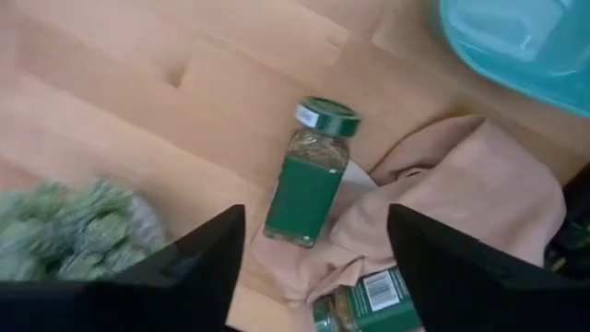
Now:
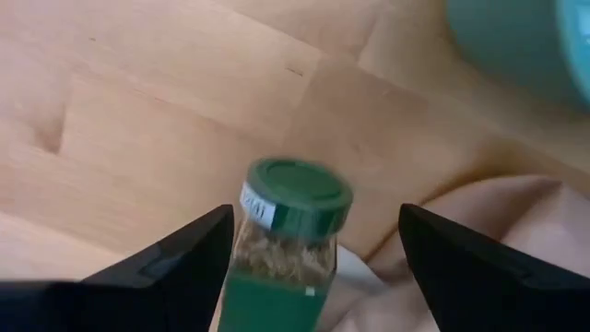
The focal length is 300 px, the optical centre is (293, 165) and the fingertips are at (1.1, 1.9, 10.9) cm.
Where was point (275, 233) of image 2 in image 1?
[316, 130]
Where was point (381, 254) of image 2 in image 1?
[378, 170]
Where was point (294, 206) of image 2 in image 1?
[329, 114]
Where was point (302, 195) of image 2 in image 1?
[333, 111]
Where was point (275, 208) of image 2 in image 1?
[318, 115]
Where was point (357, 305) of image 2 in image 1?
[359, 197]
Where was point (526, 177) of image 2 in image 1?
[471, 116]
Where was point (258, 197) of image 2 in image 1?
[308, 110]
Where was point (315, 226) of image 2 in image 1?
[339, 128]
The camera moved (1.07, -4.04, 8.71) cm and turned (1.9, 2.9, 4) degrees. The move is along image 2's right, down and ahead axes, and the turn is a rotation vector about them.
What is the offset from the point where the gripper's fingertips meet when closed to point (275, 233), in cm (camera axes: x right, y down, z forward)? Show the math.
Match in image 1: (316, 130)
Lens distortion: small
Without the rotation = (316, 130) rotated by (-1.9, -2.9, -4) degrees = (299, 139)
Parallax in y = 139 − 233 = -94 px
Pixels from centre = 139 − 165 = -26 px
Depth = (focal length × move down − pixels from centre × move ahead) ÷ parallax = (300 × (-4.04) − (-26) × 8.71) ÷ (-94) = (-1212 − (-226.46)) ÷ (-94) = -985.54 ÷ (-94) = 10.5 cm
Right of the camera = (x − centre x) × depth ÷ focal length = (275 − 293) × 10.5 ÷ 300 = -0.6 cm
Down from the camera = (y − centre y) × depth ÷ focal length = (233 − 165) × 10.5 ÷ 300 = 2.4 cm
From the fingertips = (right, down, depth) − fingertips = (-0.6, 2.4, 10.5) − (1.1, 1.9, 10.9) = (-1.7, 0.5, -0.4) cm
Between the fingers? yes
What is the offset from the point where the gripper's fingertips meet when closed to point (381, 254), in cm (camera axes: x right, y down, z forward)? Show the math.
Match in image 1: (378, 170)
Lens distortion: small
Without the rotation = (378, 170) rotated by (-1.9, -2.9, -4) degrees = (362, 174)
Parallax in y = 174 − 254 = -80 px
Pixels from centre = 174 − 165 = 9 px
Depth = (focal length × move down − pixels from centre × move ahead) ÷ parallax = (300 × (-4.04) − 9 × 8.71) ÷ (-80) = (-1212 − 78.39) ÷ (-80) = -1290.39 ÷ (-80) = 16.1 cm
Right of the camera = (x − centre x) × depth ÷ focal length = (381 − 293) × 16.1 ÷ 300 = 4.7 cm
Down from the camera = (y − centre y) × depth ÷ focal length = (254 − 165) × 16.1 ÷ 300 = 4.8 cm
From the fingertips = (right, down, depth) − fingertips = (4.7, 4.8, 16.1) − (1.1, 1.9, 10.9) = (3.6, 2.9, 5.2) cm
Between the fingers? no
